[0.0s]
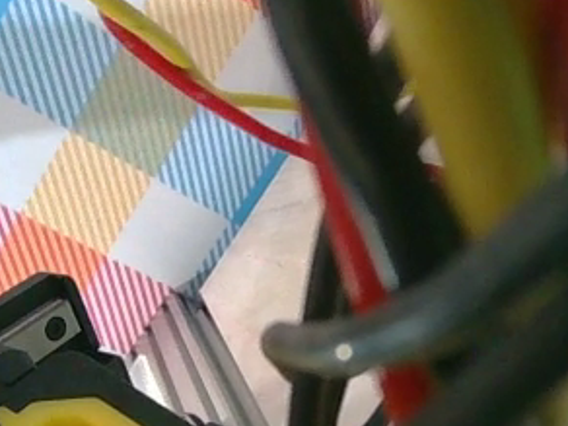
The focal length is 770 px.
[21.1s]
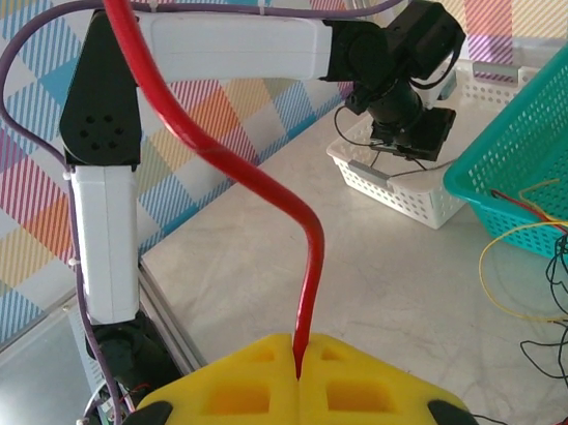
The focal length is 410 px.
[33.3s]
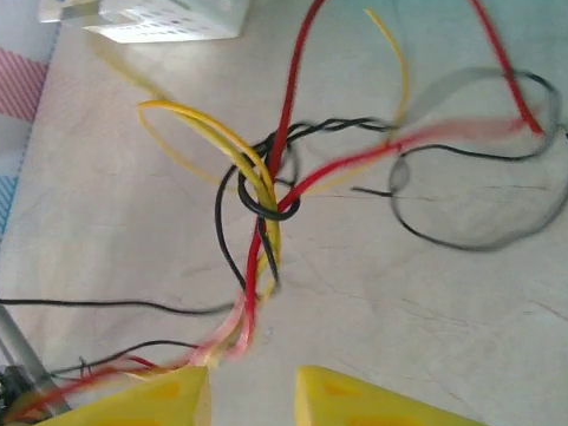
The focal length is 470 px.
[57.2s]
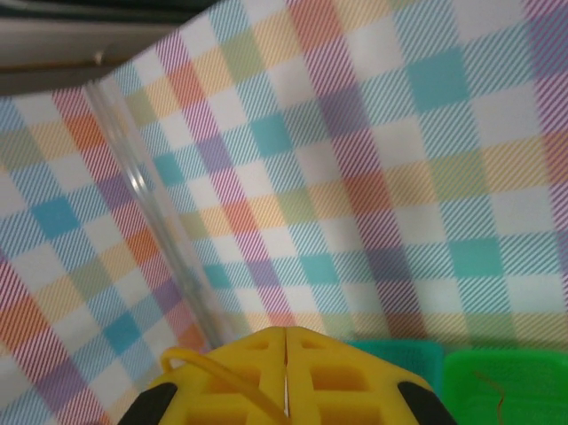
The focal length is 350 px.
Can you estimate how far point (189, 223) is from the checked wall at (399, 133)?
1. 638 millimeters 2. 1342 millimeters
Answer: 1.
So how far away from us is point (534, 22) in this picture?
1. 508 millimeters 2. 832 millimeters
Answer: 1.
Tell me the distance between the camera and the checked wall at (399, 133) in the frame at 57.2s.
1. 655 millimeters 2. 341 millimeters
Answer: 1.
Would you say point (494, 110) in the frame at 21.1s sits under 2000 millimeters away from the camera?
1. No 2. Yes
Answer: 2.
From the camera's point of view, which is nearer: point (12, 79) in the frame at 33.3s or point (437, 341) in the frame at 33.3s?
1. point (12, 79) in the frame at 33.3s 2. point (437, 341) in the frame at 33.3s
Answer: 2.
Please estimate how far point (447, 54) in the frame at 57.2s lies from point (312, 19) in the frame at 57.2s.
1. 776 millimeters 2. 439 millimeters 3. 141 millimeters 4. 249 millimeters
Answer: 4.
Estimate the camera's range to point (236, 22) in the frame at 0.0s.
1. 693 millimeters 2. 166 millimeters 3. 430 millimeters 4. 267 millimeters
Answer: 1.
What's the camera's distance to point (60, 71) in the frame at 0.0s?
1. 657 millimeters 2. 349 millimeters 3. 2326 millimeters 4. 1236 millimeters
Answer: 1.
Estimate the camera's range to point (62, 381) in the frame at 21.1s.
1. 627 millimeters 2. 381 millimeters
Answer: 1.
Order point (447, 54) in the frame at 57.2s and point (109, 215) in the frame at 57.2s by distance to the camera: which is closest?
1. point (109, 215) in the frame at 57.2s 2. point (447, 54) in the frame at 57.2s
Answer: 2.
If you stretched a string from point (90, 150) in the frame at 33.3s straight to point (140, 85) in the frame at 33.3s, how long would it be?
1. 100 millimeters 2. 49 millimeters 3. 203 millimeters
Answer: 1.
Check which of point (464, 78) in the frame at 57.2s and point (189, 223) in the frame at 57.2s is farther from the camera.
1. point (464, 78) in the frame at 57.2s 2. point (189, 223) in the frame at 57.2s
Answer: 2.
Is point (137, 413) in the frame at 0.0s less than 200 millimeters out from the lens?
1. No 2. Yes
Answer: 2.
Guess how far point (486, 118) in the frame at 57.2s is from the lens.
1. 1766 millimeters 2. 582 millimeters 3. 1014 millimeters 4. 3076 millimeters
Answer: 2.
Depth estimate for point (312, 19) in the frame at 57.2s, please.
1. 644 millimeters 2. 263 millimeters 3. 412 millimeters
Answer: 1.
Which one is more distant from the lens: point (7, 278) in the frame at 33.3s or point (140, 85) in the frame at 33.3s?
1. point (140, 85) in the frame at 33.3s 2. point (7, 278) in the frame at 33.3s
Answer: 2.
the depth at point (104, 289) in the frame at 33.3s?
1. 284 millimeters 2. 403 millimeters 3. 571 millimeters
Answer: 2.
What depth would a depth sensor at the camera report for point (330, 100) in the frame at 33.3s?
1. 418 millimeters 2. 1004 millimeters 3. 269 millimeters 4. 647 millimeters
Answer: 3.
